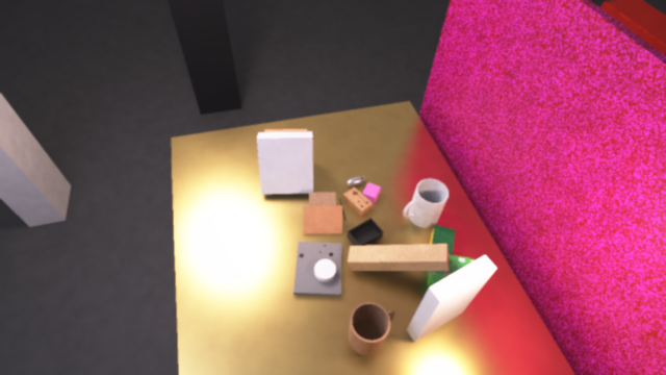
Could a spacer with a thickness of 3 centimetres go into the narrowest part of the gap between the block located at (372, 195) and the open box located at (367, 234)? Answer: yes
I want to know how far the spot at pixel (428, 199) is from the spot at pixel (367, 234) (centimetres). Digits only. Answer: 21
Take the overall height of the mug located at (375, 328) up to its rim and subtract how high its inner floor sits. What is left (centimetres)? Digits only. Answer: 10
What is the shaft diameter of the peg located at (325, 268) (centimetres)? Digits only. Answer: 5
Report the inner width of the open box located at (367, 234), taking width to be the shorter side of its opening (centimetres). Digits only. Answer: 5
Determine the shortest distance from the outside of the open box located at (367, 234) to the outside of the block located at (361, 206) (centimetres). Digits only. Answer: 3
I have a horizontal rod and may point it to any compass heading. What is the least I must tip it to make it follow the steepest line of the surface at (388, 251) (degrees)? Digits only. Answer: 21
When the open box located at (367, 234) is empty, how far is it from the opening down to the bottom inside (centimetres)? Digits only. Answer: 3
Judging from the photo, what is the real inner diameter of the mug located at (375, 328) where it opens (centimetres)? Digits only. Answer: 8
